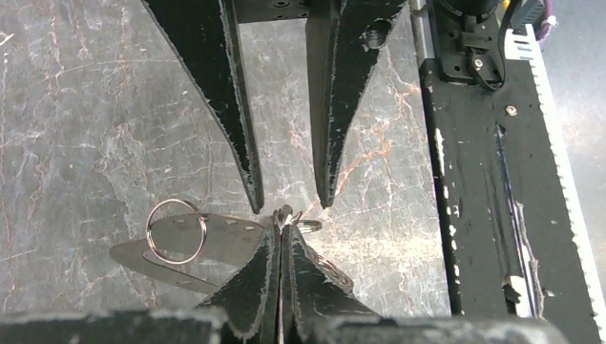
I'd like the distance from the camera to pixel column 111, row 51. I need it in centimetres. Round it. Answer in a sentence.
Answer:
The distance between the camera and pixel column 111, row 51 comes out to 36 centimeters.
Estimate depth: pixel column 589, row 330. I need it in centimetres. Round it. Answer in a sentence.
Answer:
From the lens, pixel column 589, row 330 is about 33 centimeters away.
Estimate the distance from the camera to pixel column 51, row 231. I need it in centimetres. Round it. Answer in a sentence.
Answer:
Seen from the camera, pixel column 51, row 231 lies at a depth of 29 centimeters.
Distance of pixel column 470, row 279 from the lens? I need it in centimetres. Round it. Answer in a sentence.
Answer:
The distance between the camera and pixel column 470, row 279 comes out to 33 centimeters.
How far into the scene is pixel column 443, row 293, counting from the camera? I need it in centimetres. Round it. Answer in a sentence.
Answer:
In this image, the depth of pixel column 443, row 293 is roughly 33 centimeters.
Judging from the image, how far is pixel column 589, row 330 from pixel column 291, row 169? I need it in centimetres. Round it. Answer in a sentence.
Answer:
In the real scene, pixel column 589, row 330 and pixel column 291, row 169 are separated by 27 centimeters, point to point.
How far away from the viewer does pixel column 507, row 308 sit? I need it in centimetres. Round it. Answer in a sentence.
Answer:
Seen from the camera, pixel column 507, row 308 lies at a depth of 33 centimeters.
